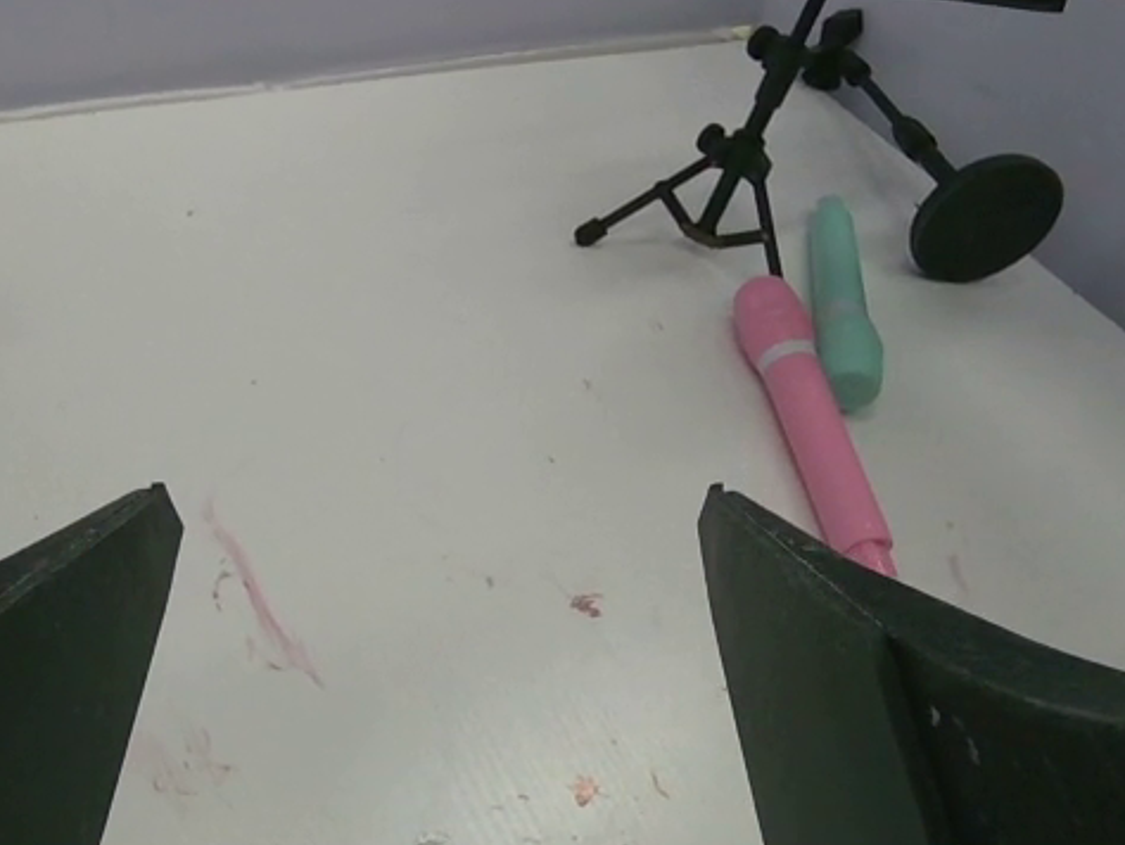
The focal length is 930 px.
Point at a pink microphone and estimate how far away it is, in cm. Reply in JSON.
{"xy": [772, 326], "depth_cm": 58.7}
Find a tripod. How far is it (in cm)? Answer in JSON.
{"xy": [736, 155], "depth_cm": 61.3}
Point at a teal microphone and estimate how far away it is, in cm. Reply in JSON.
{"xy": [841, 321], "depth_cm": 60.5}
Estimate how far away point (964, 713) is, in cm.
7.1
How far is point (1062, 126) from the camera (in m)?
0.772
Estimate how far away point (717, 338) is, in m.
0.626
